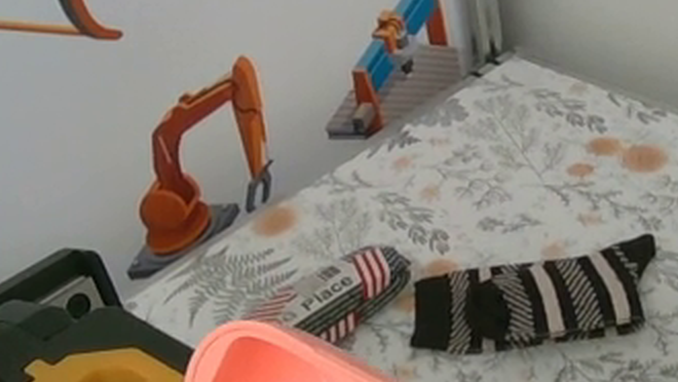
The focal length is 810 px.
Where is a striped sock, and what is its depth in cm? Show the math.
Position in the image: (496, 309)
Edge pixels: (417, 327), (638, 283)
Span in the image = sqrt((638 - 417)**2 + (327 - 283)**2) = 225 px
Physical span ~ 16.2 cm
Distance from the camera = focal length * physical span / span in the image = 810 * 16.2 / 225 = 58.3 cm
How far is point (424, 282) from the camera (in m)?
0.63
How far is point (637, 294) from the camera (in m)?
0.57
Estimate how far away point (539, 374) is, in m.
0.55
